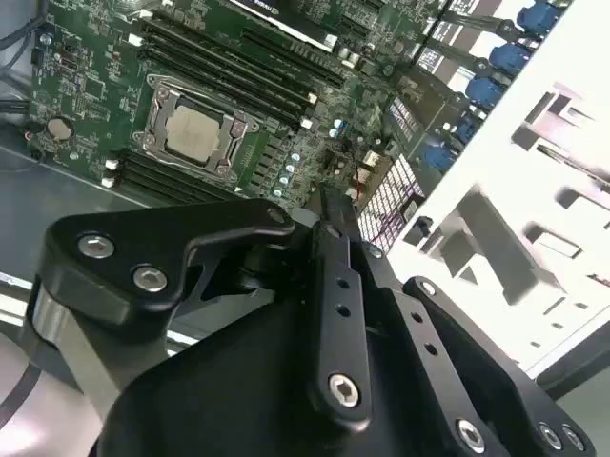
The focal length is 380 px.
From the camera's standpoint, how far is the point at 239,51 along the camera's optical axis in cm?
30.5

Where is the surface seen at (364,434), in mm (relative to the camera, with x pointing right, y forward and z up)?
(11, 66, -37)

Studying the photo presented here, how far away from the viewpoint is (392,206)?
26.8 cm

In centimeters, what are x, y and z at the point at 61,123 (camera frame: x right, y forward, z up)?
(-21.9, 33.8, 9.3)

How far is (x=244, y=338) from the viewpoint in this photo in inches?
2.99

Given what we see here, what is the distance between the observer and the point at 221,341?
0.07m

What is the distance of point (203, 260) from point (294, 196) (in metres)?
0.28

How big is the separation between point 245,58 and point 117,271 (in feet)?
0.91

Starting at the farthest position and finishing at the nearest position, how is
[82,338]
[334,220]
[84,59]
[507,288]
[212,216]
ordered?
[84,59] → [507,288] → [334,220] → [212,216] → [82,338]

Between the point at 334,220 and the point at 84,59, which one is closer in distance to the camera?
the point at 334,220

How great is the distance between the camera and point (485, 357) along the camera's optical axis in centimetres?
9.9

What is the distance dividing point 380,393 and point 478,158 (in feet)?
0.49

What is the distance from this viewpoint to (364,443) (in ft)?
0.21

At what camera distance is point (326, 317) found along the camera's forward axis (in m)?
0.08

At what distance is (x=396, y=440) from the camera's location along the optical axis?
6.8 centimetres

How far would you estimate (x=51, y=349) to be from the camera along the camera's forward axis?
3.17 inches

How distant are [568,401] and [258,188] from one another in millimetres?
2090

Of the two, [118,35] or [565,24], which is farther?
[118,35]

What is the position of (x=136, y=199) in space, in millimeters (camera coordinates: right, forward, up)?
(-168, 378, 26)

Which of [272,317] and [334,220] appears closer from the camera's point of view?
[272,317]

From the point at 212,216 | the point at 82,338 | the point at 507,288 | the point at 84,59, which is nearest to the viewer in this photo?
the point at 82,338

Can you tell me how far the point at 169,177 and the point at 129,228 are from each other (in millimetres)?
302
